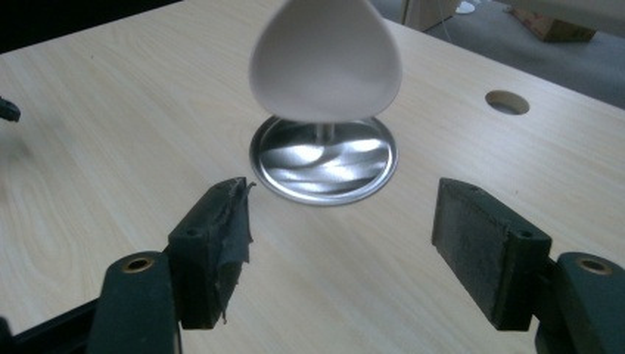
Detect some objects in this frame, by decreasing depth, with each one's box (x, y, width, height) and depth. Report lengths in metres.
brown cardboard box: [511, 7, 85, 34]; 1.852 m
white lamp: [249, 0, 153, 205]; 0.193 m

